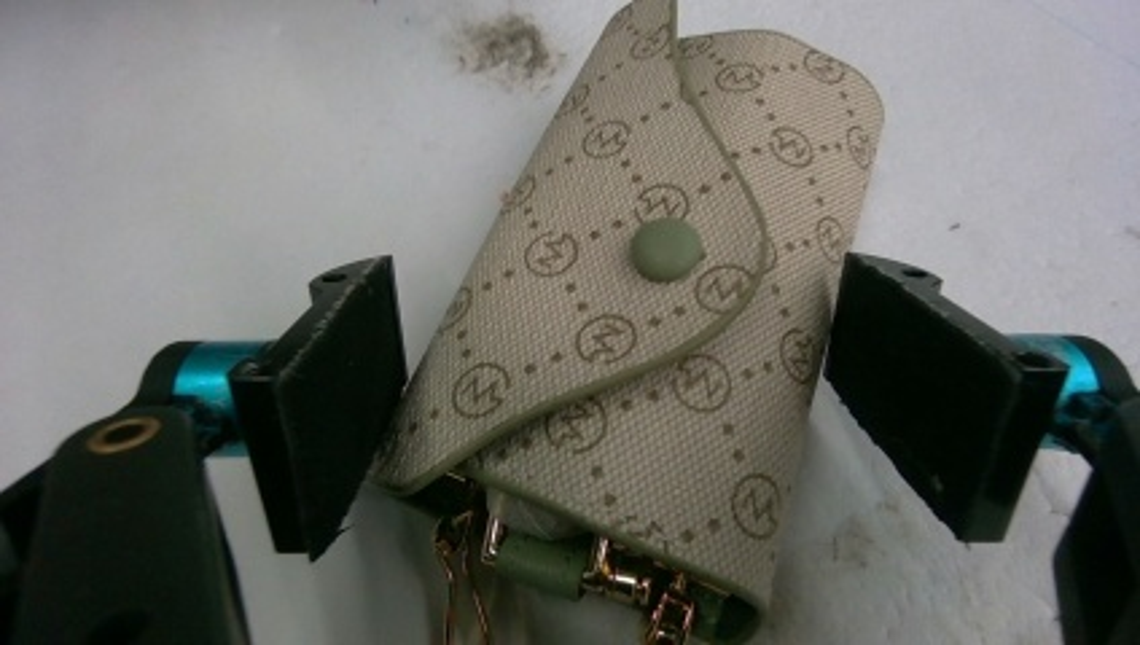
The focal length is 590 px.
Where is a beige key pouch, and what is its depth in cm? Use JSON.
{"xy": [606, 396], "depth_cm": 7.7}
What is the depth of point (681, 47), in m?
0.11
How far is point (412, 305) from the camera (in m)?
0.12
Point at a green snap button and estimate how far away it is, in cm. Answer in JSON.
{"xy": [668, 248], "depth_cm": 8.2}
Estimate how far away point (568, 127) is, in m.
0.10
